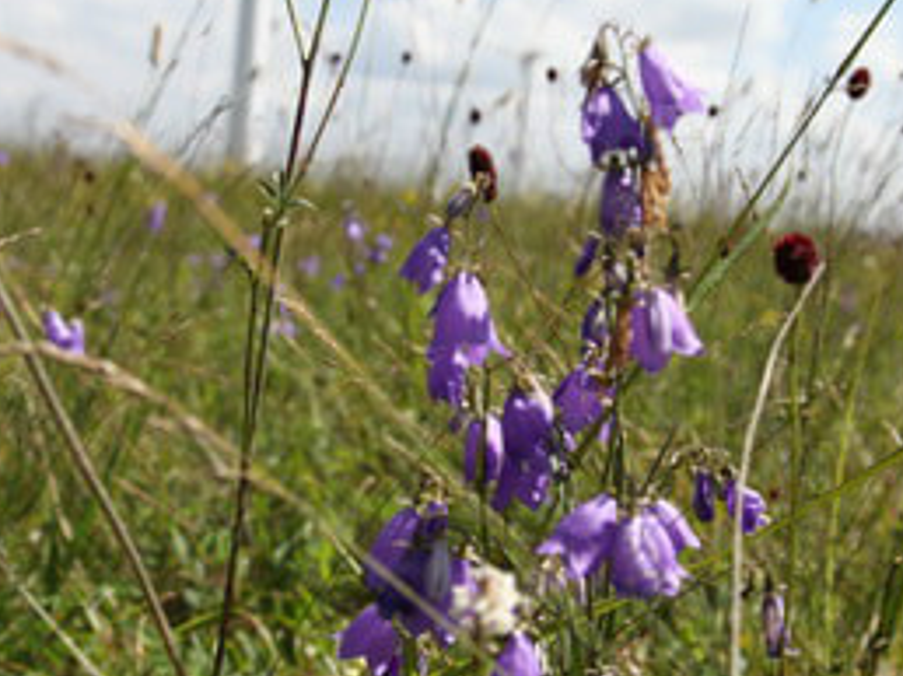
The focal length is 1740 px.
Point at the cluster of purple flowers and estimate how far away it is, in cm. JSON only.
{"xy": [547, 443], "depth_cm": 55.6}
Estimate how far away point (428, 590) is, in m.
0.522
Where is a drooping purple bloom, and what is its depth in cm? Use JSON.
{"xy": [526, 450], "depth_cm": 55.0}
